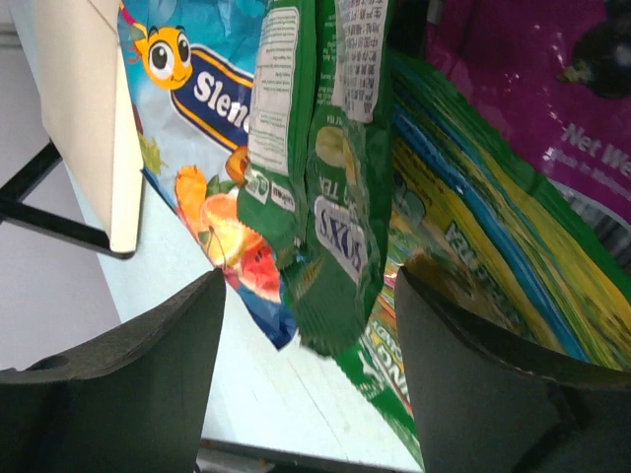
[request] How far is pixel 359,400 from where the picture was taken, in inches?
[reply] Its depth is about 9.9 inches.
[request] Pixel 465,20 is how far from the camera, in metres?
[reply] Approximately 0.101 metres.
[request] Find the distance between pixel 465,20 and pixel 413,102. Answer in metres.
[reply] roughly 0.022 metres
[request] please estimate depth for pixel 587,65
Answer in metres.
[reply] Maybe 0.084 metres.
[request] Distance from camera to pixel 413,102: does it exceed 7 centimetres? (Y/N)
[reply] Y
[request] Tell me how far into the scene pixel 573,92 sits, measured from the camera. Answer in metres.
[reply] Close to 0.088 metres.
